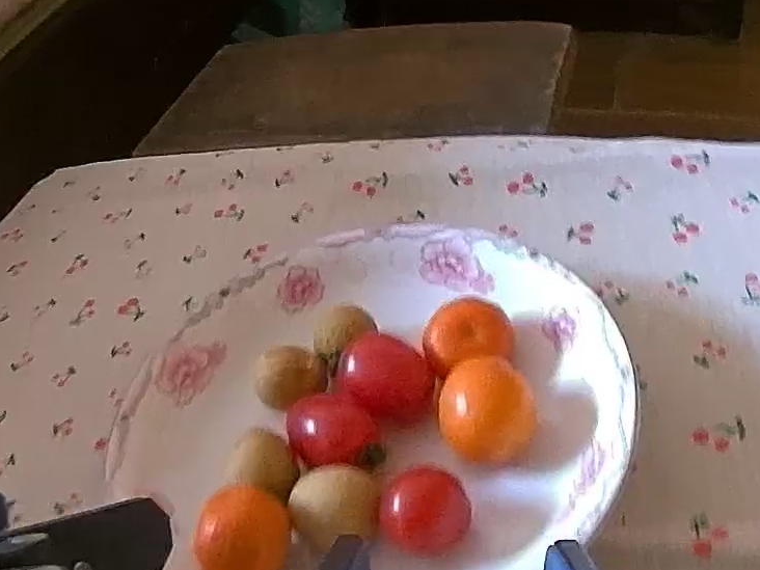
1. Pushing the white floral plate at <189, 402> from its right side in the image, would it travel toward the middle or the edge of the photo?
The edge
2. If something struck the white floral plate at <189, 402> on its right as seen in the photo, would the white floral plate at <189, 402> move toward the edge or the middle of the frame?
The edge
